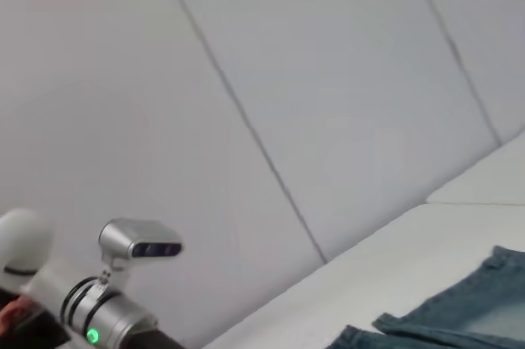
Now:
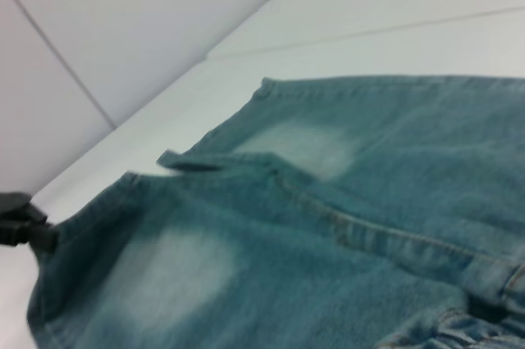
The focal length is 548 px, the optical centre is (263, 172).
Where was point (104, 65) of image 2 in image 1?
[324, 200]
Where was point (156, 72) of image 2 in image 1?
[372, 210]
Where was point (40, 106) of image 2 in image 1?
[261, 233]
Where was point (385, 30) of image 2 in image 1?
out of view
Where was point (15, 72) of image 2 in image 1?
[246, 199]
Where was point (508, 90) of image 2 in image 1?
out of view
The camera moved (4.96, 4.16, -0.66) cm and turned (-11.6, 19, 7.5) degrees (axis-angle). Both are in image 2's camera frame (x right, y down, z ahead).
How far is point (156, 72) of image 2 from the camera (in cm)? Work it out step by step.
Same point in image 1: (372, 210)
Lens distortion: small
Without the rotation = (372, 210) rotated by (11.6, -19, -7.5) degrees = (185, 95)
Shift in x = 185 - 156 = 29 px
Pixels from centre = 185 - 263 = -78 px
Depth = (focal length * move right - pixels from centre * move ahead) / shift = (548 * 4.96 - (-78) * (-0.66)) / 29 = (2718.08 - 51.48) / 29 = 2666.6 / 29 = 92.0 cm
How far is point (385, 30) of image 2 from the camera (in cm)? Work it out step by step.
Same point in image 1: out of view, so can't triangulate
Estimated depth: about 62.8 cm
